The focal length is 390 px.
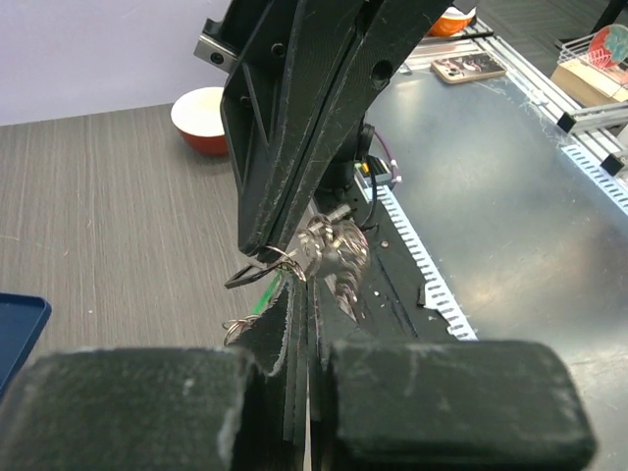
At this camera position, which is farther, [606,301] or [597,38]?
[597,38]

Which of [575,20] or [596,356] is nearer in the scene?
[596,356]

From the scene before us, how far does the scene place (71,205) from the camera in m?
0.52

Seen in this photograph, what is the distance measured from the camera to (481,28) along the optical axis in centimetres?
90.4

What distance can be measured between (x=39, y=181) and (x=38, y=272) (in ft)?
0.53

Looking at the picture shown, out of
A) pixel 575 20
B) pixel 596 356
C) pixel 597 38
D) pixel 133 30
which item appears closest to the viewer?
pixel 596 356

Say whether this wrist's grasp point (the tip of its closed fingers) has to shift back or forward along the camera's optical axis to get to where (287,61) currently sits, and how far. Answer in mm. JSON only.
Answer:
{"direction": "back", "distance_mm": 21}

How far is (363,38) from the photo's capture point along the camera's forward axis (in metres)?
0.13

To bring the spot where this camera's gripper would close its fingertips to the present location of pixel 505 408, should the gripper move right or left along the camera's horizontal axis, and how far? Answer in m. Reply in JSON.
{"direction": "right", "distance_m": 0.019}

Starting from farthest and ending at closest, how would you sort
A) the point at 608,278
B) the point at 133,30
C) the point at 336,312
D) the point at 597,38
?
the point at 597,38 → the point at 133,30 → the point at 608,278 → the point at 336,312

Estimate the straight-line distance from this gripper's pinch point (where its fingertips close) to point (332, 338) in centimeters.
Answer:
6.4

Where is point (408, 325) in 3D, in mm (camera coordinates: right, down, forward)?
(110, 103, 451)

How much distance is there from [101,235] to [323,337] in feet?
1.63

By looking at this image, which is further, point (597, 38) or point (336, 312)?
point (597, 38)

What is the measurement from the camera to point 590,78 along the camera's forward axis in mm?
2132

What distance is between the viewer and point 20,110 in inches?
24.63

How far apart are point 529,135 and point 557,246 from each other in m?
0.24

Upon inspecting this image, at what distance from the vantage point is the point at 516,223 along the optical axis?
556 mm

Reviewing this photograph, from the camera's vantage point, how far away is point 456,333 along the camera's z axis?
448 millimetres

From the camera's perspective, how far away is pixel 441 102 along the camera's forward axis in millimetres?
720

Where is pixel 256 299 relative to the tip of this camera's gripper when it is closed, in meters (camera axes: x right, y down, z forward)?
(-0.066, 0.056, 0.310)

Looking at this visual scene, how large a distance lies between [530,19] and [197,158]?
10.724 ft

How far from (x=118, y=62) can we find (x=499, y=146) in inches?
25.81

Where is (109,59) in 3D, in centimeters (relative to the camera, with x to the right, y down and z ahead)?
(-33.5, -29.0, 62.0)

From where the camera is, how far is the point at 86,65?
61.5cm

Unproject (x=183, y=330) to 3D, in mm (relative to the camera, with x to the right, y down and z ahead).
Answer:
(-148, 104, 430)

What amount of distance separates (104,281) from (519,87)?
0.81 m
